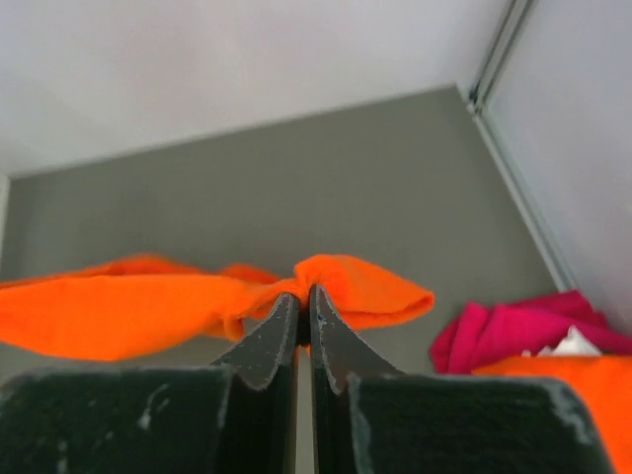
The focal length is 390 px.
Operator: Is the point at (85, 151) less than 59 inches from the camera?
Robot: yes
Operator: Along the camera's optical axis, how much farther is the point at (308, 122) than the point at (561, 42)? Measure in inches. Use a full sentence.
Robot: Behind the point at (561, 42), at a greater camera distance, sits the point at (308, 122), by 6.4 inches.
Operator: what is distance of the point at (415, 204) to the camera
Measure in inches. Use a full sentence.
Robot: The point at (415, 204) has a depth from the camera of 23.9 inches.
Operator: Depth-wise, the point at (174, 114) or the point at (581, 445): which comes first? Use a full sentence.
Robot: Of the point at (174, 114) and the point at (581, 445), nearest the camera position is the point at (581, 445).
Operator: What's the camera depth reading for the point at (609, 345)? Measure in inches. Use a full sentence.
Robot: The point at (609, 345) appears at a camera distance of 18.0 inches.
